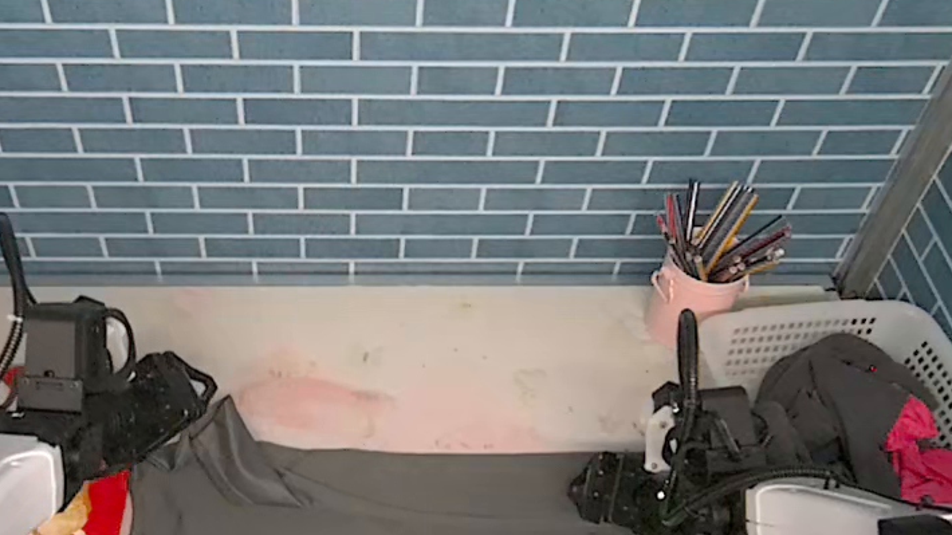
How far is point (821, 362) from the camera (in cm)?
103.8
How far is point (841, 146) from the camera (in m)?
1.12
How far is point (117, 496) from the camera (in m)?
1.00
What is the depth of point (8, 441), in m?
0.66
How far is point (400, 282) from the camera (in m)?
1.26
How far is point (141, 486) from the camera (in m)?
1.04
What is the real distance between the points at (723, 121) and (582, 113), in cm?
16.0
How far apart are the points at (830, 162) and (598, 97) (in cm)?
30.2
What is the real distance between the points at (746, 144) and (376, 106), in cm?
42.4
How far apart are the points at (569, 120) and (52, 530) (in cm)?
70.0
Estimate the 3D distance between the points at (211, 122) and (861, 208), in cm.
78.7
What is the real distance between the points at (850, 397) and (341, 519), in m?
0.53
